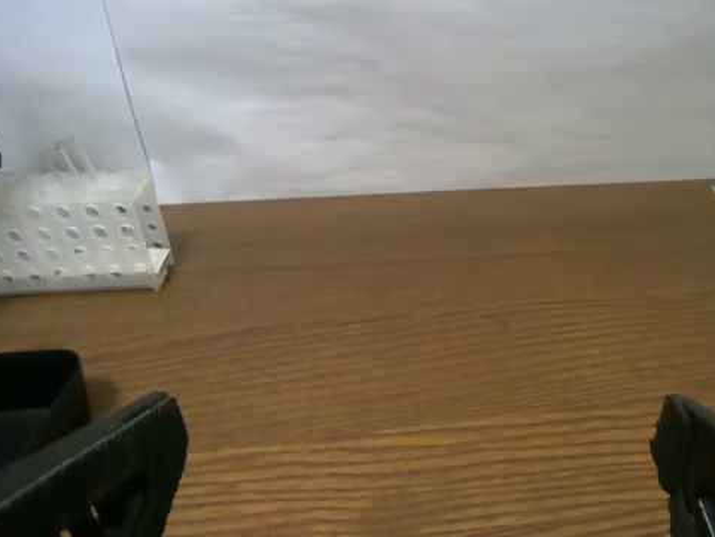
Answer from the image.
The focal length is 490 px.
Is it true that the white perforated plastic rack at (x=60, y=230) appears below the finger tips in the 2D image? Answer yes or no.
No
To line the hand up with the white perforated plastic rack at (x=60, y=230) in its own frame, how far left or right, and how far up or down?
12.1 in to the left, 3.5 in down
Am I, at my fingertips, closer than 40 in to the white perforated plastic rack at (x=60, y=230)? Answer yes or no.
Yes
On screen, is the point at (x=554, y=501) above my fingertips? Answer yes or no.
No
